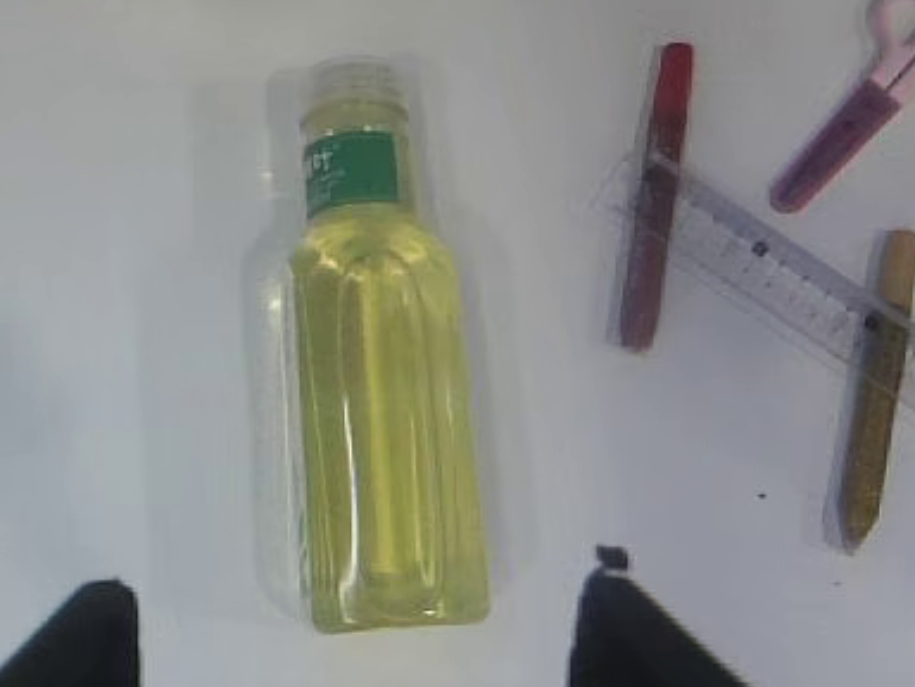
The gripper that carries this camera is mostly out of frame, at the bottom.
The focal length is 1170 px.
Prompt: Give the along-axis distance from the fingertip plane to the bottle at pixel x=379, y=417. I need it in inches.
Response: 10.1 inches from the fingertips.

Prompt: Would lining up on the bottle at pixel x=379, y=417 mean heading right?
Response: Yes.

